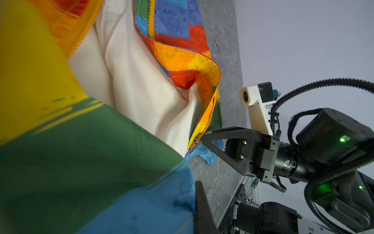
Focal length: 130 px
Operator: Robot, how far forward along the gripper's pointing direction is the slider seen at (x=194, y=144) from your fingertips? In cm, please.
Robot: 10.0
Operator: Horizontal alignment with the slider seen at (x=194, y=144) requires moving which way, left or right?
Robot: right
